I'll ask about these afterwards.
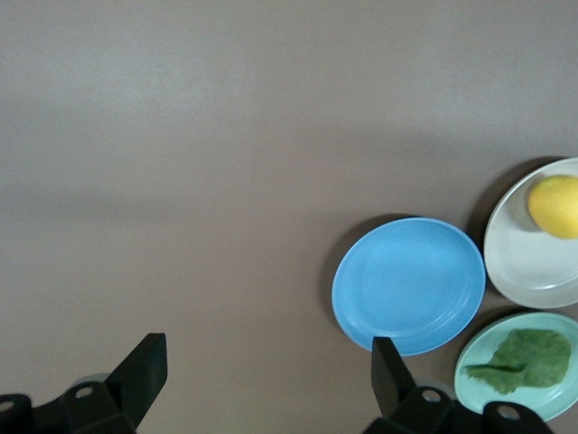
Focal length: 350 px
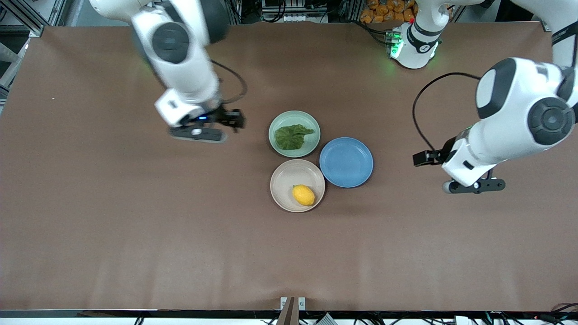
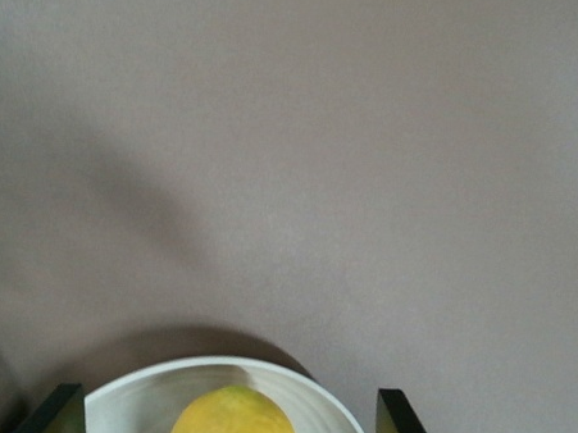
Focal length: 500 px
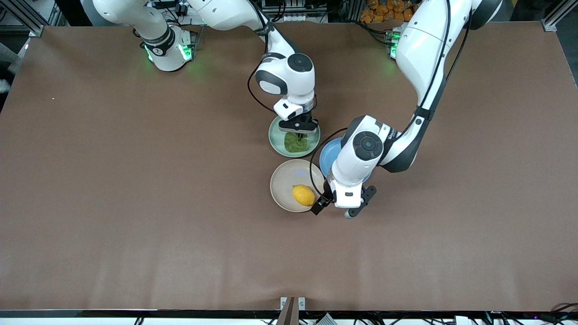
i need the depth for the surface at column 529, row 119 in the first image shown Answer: 41.2 cm
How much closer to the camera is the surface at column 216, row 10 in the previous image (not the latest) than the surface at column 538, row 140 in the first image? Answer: 19.0 cm
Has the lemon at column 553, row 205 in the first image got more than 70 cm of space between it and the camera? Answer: no
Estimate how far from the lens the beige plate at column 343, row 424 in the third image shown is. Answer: 25.6 cm
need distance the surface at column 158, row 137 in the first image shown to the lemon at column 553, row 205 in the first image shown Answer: 45.7 cm
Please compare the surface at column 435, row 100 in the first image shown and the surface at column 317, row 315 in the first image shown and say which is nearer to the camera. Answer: the surface at column 435, row 100 in the first image shown
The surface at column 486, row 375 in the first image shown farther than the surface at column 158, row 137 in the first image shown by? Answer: 9.4 cm
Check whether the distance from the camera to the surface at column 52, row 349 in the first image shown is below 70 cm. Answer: yes
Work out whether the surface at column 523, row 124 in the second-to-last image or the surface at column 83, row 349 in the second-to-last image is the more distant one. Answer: the surface at column 523, row 124 in the second-to-last image
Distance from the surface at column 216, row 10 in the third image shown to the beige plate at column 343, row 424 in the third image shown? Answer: 21.4 cm
